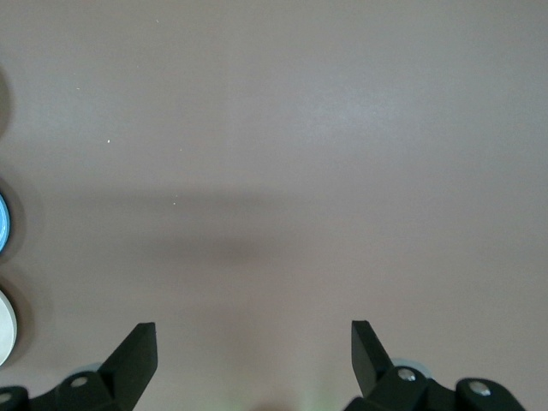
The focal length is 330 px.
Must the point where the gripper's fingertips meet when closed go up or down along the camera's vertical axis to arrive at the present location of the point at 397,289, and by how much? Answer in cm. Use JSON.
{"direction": "down", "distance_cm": 9.3}

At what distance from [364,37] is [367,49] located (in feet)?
0.064

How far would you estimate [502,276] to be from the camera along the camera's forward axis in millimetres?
592

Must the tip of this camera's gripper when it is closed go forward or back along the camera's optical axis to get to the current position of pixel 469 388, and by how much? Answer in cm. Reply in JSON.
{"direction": "back", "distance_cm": 6.9}

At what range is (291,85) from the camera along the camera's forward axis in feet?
1.817

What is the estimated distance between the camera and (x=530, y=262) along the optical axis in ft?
1.918

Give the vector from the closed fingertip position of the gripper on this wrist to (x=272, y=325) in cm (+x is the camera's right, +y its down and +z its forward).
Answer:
(0.4, 16.8, 46.9)

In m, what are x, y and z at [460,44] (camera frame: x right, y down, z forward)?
(0.296, -0.262, 0.528)

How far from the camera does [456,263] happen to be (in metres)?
0.592

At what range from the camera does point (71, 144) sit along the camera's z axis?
1.943 ft

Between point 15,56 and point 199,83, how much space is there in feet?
1.064

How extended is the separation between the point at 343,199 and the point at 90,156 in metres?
0.461

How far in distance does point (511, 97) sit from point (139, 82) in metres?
0.622

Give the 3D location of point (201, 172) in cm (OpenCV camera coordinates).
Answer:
(-13.2, -6.1, 58.8)

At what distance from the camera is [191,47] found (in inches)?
21.72

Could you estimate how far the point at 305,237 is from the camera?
599mm

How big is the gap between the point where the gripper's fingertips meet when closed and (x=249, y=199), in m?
0.436

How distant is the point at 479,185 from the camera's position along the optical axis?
566 mm

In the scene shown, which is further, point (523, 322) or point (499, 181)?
point (523, 322)

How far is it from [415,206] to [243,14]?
435 millimetres

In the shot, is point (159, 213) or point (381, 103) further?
point (159, 213)

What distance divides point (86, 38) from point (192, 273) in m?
0.448

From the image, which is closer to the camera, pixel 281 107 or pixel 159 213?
pixel 281 107

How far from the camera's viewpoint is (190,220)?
0.605m

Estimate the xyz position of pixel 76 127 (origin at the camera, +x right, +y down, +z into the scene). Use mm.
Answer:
(-356, -142, 586)
